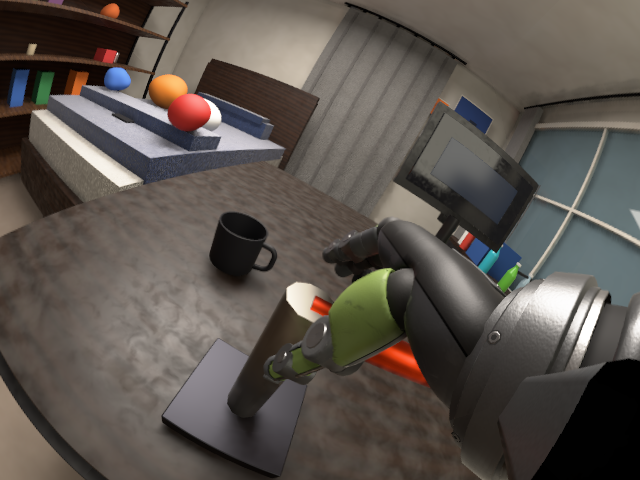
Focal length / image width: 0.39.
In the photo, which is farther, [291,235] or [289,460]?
[291,235]

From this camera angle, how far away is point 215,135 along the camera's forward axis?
116.9cm

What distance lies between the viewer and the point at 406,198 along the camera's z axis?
2.86 metres

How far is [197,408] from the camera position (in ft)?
0.67

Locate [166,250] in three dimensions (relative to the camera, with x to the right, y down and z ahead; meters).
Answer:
(-0.294, 0.020, 0.415)

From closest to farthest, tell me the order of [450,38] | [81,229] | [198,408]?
[198,408] < [81,229] < [450,38]

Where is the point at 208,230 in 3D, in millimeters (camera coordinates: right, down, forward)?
(-260, -22, 543)

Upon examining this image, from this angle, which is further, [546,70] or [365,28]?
[365,28]

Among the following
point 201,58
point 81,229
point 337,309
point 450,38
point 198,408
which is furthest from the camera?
point 201,58

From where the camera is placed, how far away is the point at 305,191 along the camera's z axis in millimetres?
1218

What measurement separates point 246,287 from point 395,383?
341 mm

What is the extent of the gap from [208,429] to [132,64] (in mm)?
3765

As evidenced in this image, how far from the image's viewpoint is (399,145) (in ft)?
8.22

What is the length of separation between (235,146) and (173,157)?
0.66 meters

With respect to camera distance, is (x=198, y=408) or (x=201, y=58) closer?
(x=198, y=408)

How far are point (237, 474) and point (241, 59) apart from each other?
3651 mm

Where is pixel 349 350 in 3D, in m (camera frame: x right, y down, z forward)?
(0.012, 0.044, 0.091)

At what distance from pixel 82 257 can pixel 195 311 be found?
225 millimetres

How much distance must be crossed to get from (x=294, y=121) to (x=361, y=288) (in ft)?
8.38

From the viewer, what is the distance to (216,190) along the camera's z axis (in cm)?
74.1

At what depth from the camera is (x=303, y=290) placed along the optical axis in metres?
0.17

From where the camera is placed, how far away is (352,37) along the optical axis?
2.15 m

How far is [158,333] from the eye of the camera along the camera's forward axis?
0.28 metres
